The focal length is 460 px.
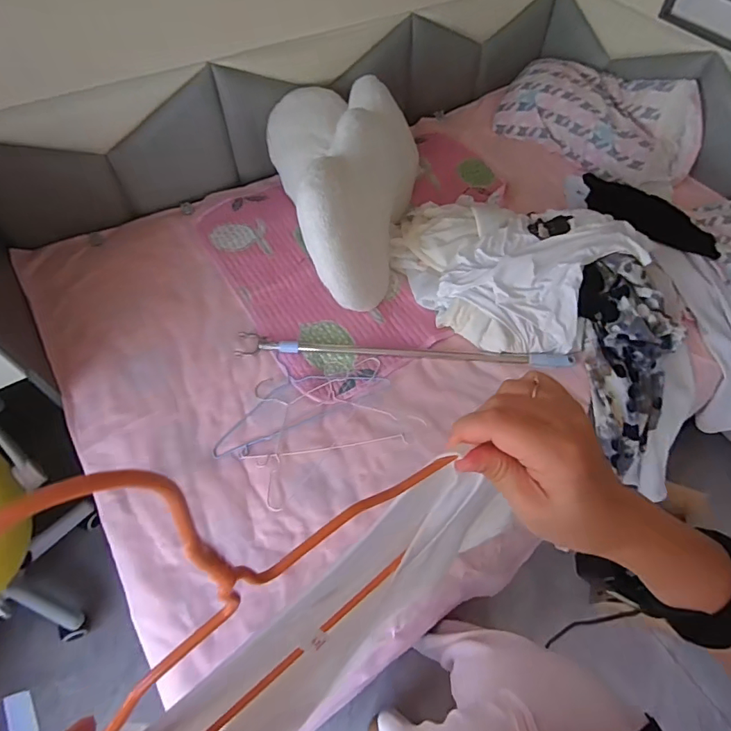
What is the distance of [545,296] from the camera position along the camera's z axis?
1.020 metres

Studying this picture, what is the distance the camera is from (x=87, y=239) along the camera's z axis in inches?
46.91

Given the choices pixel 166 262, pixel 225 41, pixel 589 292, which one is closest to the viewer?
pixel 589 292

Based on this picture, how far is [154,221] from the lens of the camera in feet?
4.089

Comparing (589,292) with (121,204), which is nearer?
(589,292)

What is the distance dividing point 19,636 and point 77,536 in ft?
0.744

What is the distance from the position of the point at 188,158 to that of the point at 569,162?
44.04 inches

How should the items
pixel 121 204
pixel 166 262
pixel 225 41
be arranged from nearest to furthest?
pixel 166 262
pixel 121 204
pixel 225 41

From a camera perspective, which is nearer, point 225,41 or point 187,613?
point 187,613

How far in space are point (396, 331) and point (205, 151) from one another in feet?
2.457

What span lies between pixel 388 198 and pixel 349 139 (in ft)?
0.652

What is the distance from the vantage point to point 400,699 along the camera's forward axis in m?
1.117

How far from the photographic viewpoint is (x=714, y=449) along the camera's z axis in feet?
4.353

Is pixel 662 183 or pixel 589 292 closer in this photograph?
pixel 589 292

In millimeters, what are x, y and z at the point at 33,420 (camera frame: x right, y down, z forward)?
(-792, 128, 1161)

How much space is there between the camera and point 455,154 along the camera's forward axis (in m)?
1.441

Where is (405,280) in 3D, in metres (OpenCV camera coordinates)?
(0.101, -0.216, 1.164)

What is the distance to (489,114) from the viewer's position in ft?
4.962

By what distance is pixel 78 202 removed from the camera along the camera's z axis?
4.047 ft

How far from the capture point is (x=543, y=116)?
55.75 inches

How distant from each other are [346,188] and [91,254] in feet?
2.153

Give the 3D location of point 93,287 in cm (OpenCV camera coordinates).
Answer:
(-62.3, -18.1, 109.6)

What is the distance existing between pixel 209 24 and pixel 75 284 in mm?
961
